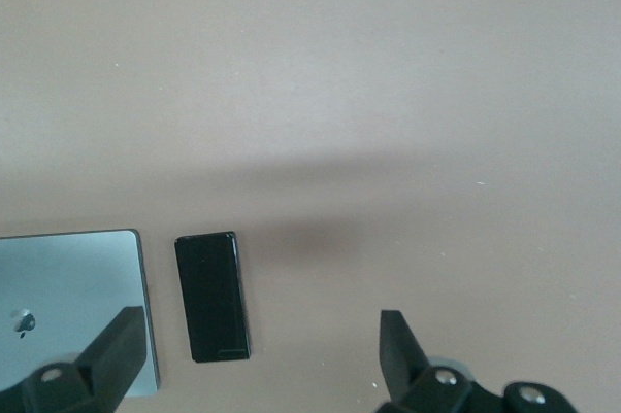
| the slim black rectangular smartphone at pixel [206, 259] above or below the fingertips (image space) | above |
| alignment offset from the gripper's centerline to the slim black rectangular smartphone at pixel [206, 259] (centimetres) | left: 8.9, down: 7.7 |
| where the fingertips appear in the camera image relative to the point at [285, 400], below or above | above |
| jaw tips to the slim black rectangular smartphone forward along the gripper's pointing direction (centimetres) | 30.1 |
